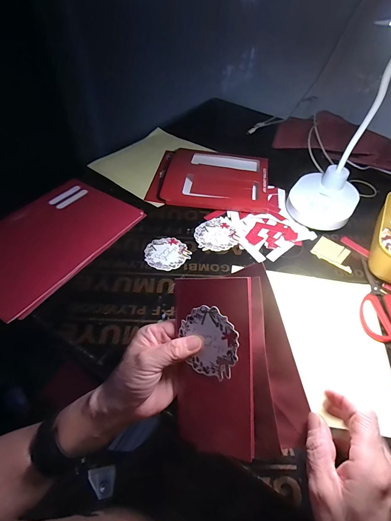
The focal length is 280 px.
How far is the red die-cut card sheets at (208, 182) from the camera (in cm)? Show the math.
Edge pixels: (145, 194), (273, 208)
Actual size ≈ 27.4 cm
Apparent size = √((273 − 145)² + (208 − 194)²) = 129 px
Depth = focal length × actual size ÷ apparent size = 280 × 27.4 ÷ 129 = 59.5 cm
